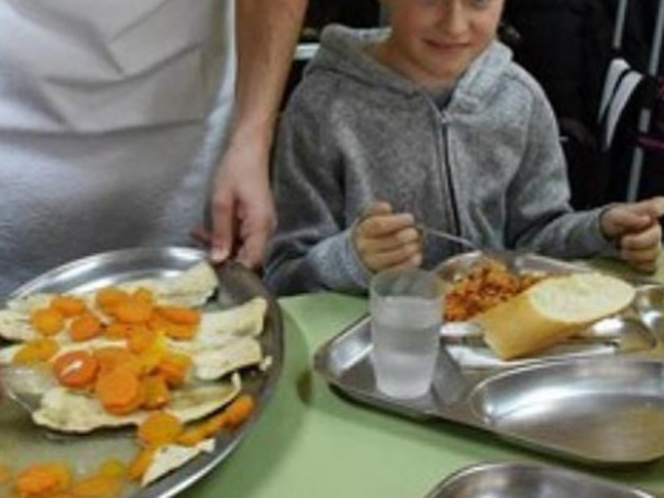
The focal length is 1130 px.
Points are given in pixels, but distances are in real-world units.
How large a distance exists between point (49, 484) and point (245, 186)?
1.68ft

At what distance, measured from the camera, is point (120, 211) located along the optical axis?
1.45m

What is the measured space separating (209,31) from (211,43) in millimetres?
20

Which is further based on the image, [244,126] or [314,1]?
[314,1]

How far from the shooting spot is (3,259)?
1.43 metres

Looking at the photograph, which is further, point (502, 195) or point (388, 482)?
point (502, 195)

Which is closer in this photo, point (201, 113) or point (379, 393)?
point (379, 393)

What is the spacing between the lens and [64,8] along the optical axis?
1.29 meters

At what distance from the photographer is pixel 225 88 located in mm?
1512

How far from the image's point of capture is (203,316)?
1195 mm

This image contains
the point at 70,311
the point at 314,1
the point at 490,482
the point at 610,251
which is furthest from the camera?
the point at 314,1

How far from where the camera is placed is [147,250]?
131cm

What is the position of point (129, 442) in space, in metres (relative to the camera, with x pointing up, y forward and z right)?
(-0.17, 1.00, -0.18)

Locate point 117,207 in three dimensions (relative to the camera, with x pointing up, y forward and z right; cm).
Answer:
(5, 144, -27)

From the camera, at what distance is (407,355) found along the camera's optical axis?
1.09 m

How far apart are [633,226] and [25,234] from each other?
747 millimetres

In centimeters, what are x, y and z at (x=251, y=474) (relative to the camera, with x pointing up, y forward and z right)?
(-20, 101, -7)

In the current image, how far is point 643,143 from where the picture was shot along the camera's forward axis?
2637 mm

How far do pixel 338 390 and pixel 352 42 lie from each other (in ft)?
1.97

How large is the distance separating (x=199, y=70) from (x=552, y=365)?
600 millimetres

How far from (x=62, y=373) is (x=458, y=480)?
1.28 ft

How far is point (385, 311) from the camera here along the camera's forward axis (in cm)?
109

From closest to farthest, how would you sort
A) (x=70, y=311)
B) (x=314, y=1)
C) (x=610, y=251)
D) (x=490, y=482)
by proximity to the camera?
(x=490, y=482)
(x=70, y=311)
(x=610, y=251)
(x=314, y=1)
